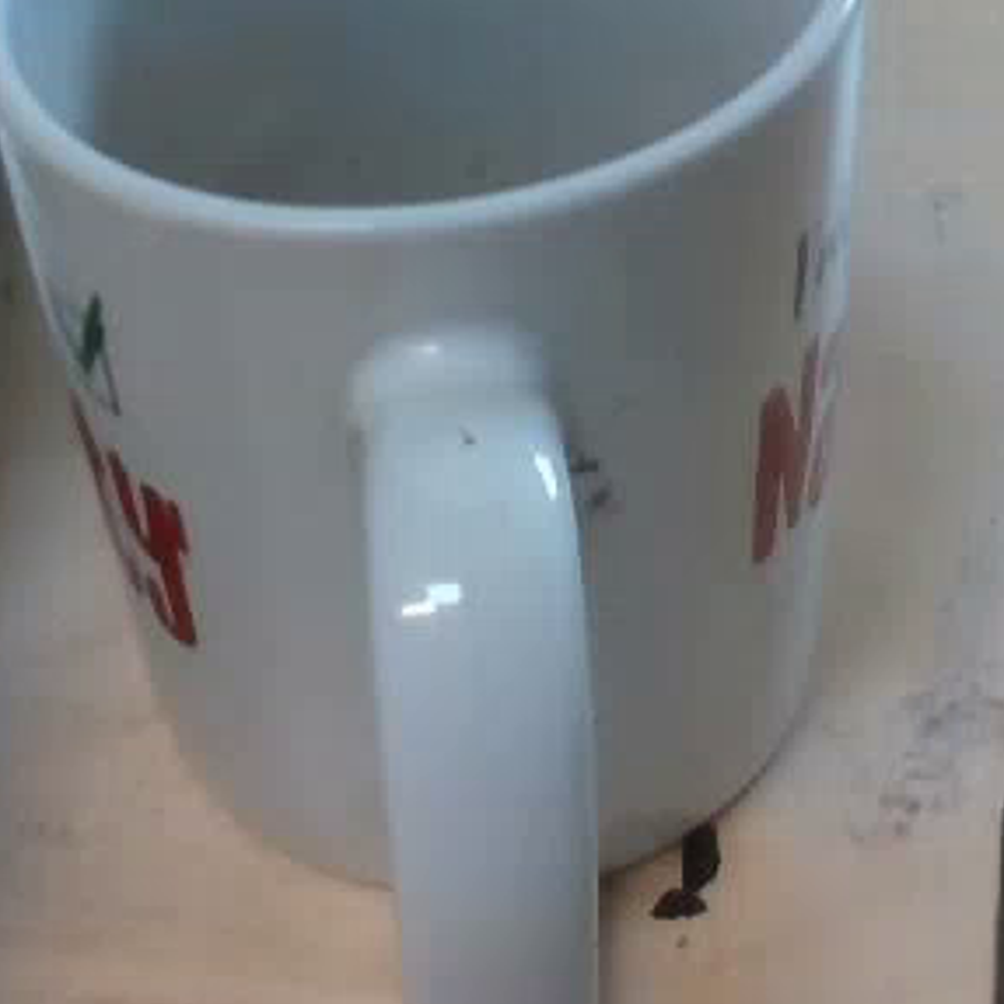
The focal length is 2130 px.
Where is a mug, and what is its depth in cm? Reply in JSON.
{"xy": [641, 386], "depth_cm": 18.6}
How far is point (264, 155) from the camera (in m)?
0.244
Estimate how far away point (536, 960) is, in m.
0.176
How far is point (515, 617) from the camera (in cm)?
16.4
